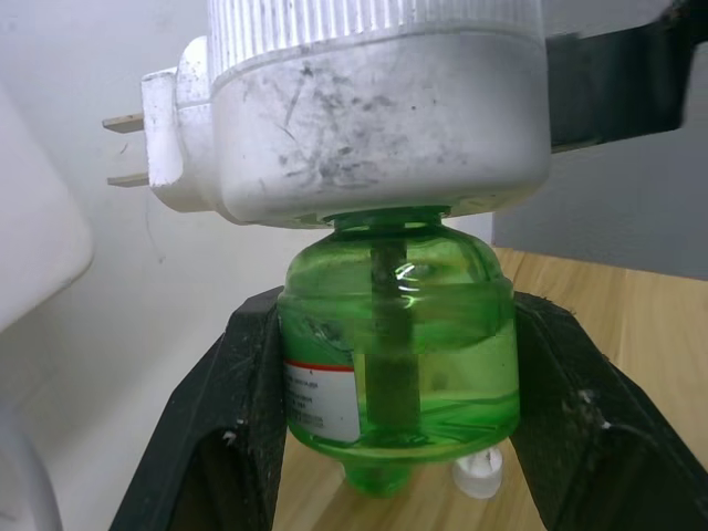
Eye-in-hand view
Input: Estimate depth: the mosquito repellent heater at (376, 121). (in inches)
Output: Maybe 2.2 in.
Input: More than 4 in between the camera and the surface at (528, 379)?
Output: No
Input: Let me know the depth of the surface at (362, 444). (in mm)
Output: I'd say 68 mm.
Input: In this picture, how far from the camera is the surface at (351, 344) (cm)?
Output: It's 6.7 cm away.
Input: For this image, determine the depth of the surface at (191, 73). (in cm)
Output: Maybe 6.9 cm.
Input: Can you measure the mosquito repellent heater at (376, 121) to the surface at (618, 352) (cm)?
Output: Best guess: 35.9 cm.
